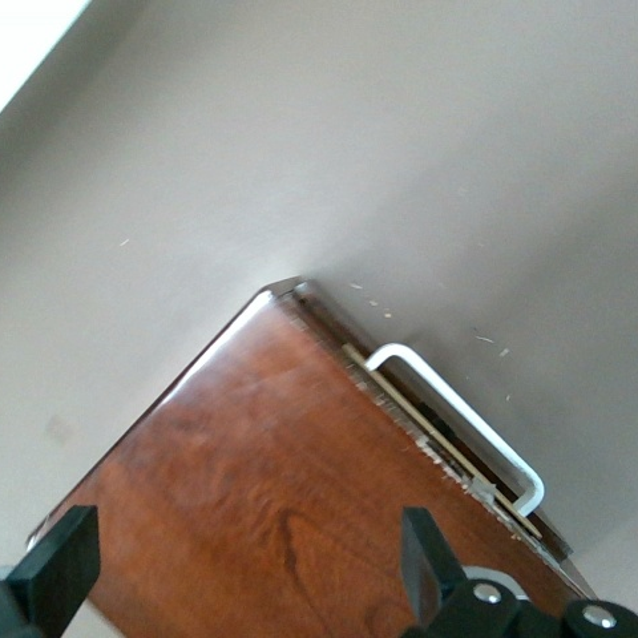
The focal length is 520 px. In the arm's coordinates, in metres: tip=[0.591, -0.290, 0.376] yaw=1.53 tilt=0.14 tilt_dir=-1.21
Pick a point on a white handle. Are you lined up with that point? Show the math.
White handle: pixel (534, 491)
Going straight down, the gripper lands at: (302, 381)
Error right in the picture: about 0.166 m
Error up in the picture: about -0.093 m
Picture right, in the arm's axes = (cos(yaw), sin(yaw)) = (cos(1.53), sin(1.53)) = (0.041, 0.999)
Picture up, in the arm's axes = (-sin(yaw), cos(yaw)) = (-0.999, 0.041)
Move = error right * picture right + error up * picture up = 0.166 * (0.041, 0.999) + (-0.093) * (-0.999, 0.041) = (0.100, 0.162) m
New position = tip + move = (0.591, -0.290) + (0.100, 0.162) = (0.691, -0.128) m
Distance to move = sqrt(0.100^2 + 0.162^2) = 0.190 m
Lined up (within 0.02 m)? 0.190 >= 0.02, so no
